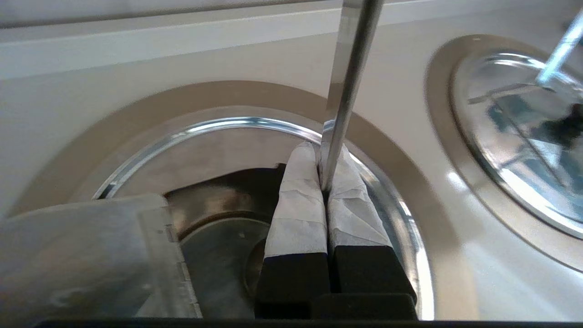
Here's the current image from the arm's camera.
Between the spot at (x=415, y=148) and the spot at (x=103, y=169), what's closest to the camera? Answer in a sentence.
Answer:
The spot at (x=103, y=169) sits closer.
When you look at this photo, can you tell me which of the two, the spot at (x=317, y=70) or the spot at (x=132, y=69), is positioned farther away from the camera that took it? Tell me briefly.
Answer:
The spot at (x=317, y=70), by depth.
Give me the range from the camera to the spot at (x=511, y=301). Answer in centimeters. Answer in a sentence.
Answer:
Its depth is about 22.7 centimeters.
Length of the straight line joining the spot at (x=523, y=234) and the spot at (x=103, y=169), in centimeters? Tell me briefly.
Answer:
Looks like 34.4 centimeters.
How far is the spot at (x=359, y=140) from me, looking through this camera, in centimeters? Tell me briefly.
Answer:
27.5 centimeters from the camera.
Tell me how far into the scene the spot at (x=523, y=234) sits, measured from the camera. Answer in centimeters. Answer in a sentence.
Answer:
That's 25.9 centimeters.
